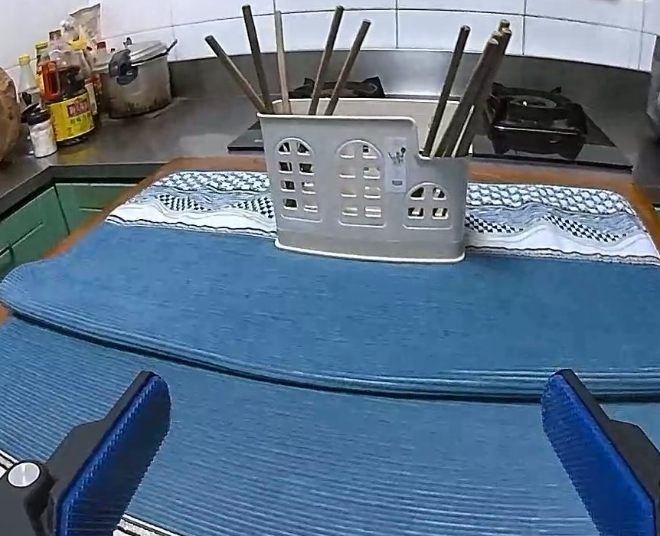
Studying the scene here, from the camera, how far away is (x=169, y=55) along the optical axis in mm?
1255

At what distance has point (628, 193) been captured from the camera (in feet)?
1.916

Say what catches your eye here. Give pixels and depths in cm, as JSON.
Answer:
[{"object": "blue cloth", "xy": [354, 321], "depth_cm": 38.1}, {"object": "white plastic utensil holder", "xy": [366, 203], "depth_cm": 42.7}]

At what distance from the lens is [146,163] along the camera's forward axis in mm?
849

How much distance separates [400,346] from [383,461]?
9.9 cm

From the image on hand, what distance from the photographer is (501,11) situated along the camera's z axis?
3.251 feet

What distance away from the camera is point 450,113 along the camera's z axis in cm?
41.2

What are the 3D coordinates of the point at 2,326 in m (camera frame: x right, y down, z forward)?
(-0.344, 0.065, 0.407)

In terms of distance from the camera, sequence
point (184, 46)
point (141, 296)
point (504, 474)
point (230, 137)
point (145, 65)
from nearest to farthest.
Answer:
point (504, 474), point (141, 296), point (230, 137), point (145, 65), point (184, 46)

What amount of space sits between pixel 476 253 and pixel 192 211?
1.134ft

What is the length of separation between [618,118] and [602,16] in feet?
0.891

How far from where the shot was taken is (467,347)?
34.2 centimetres

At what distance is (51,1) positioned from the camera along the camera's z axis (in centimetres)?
105.2

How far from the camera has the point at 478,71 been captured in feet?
1.005

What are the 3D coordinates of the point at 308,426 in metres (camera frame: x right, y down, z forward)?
(-0.015, 0.106, 0.306)

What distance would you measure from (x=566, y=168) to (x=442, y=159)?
44.1cm

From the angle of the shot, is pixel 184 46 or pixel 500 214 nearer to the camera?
pixel 500 214

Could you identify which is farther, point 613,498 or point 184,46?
point 184,46
